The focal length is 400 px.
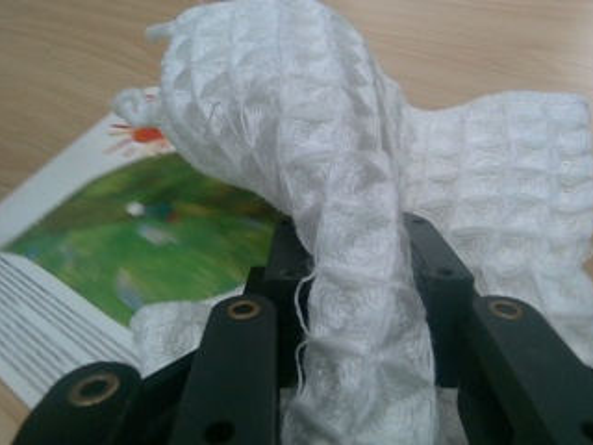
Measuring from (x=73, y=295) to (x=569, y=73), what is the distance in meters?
0.225

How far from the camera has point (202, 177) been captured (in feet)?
0.513

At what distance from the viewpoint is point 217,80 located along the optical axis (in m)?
0.093

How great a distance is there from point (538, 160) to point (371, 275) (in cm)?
7.3

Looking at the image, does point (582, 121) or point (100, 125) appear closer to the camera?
point (582, 121)

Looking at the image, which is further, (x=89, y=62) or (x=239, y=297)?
(x=89, y=62)

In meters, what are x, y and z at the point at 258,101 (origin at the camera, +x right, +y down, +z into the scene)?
(-0.008, -0.026, 0.088)

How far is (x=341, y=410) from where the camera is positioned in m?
0.066

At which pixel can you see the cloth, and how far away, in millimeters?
(295, 121), 83 millimeters

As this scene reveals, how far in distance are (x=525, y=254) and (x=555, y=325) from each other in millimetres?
17

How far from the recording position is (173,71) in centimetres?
9.7

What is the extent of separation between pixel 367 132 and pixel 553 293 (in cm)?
5.7

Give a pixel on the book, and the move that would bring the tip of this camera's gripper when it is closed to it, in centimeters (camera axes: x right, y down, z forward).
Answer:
(147,243), offset (-6.5, 0.1, 2.9)

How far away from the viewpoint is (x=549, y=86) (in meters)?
0.176

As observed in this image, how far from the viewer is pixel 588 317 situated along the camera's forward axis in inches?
3.42

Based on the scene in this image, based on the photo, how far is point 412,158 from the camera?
0.411ft

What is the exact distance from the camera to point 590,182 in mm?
102

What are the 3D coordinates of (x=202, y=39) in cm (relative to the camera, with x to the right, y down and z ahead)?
(-2.2, -4.3, 9.7)
